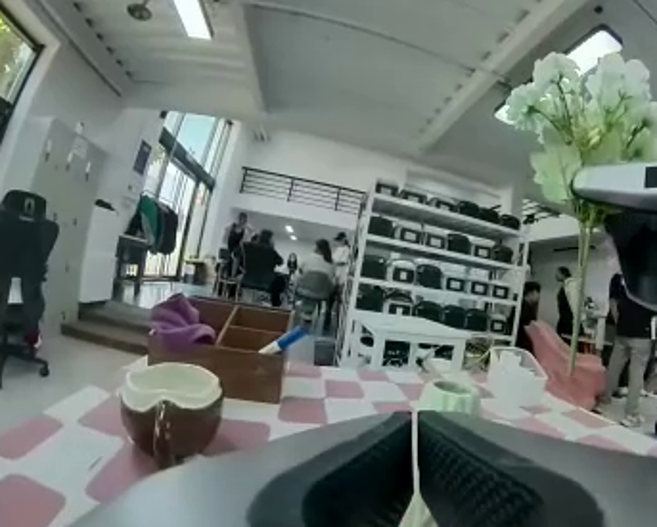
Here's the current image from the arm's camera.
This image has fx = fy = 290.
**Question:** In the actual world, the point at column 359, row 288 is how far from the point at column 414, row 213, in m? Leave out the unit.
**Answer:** 1.04

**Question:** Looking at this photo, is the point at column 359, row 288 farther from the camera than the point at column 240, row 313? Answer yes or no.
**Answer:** Yes

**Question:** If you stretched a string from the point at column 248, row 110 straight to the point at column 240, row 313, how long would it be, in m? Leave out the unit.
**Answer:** 3.40

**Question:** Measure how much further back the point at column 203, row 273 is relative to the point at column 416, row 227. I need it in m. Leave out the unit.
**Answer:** 3.38

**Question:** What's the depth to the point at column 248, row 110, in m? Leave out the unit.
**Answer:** 3.25

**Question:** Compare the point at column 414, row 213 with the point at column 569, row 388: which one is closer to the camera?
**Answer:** point at column 569, row 388

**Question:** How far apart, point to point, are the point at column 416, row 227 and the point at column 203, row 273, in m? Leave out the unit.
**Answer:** 4.95

